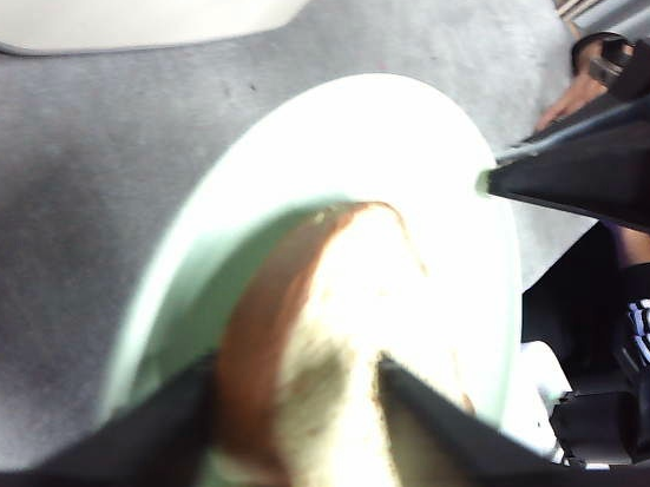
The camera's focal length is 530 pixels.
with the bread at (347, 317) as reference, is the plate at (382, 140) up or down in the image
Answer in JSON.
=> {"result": "up"}
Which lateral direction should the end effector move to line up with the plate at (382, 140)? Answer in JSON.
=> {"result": "right"}
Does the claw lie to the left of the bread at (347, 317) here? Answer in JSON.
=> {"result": true}
